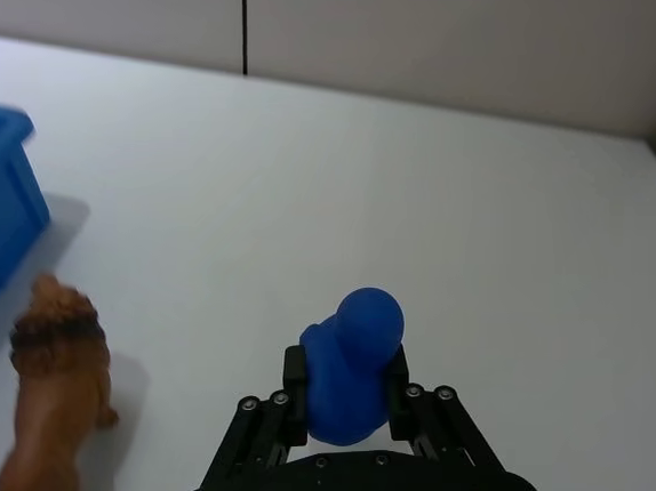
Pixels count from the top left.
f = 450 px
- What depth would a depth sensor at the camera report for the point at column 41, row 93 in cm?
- Approximately 39 centimeters
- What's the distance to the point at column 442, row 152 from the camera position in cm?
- Approximately 40 centimeters
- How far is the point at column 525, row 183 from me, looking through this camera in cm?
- Approximately 38 centimeters
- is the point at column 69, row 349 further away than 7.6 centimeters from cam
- Yes
